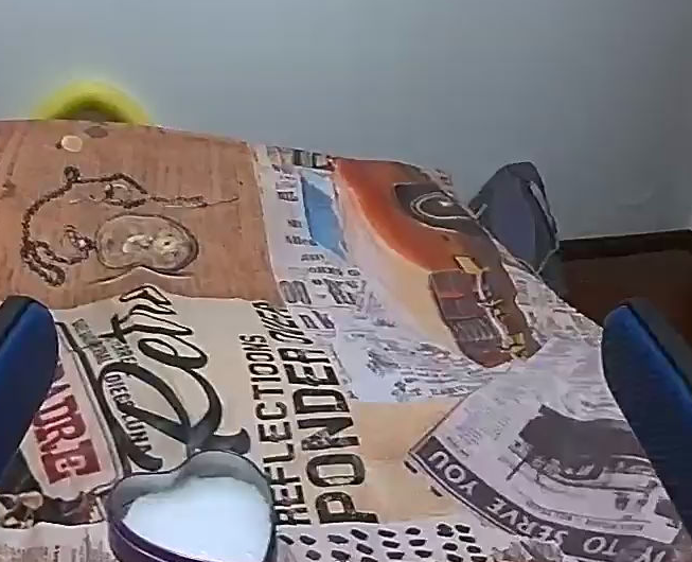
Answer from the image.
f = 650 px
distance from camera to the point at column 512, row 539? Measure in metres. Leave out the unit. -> 0.43
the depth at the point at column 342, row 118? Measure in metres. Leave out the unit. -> 1.71
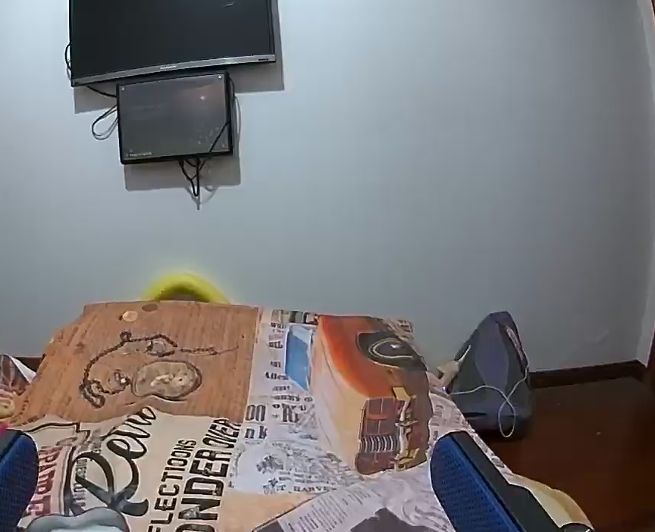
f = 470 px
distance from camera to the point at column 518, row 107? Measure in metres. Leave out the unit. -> 1.65
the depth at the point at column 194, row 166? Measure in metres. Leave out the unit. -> 1.58
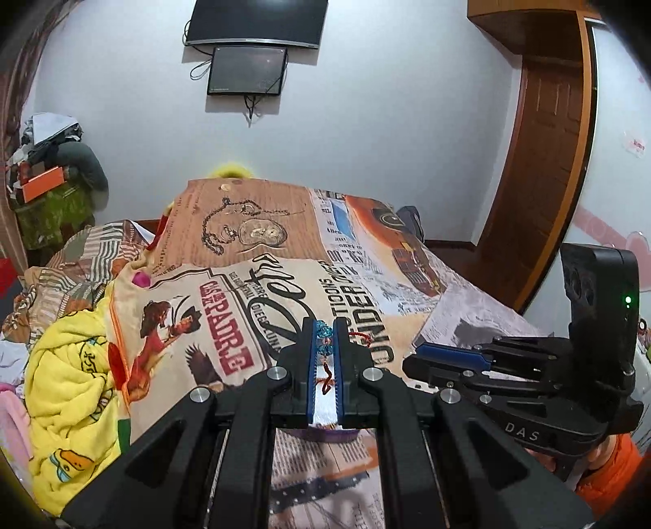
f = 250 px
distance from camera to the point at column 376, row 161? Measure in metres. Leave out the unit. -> 1.52
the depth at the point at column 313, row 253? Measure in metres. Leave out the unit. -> 0.60
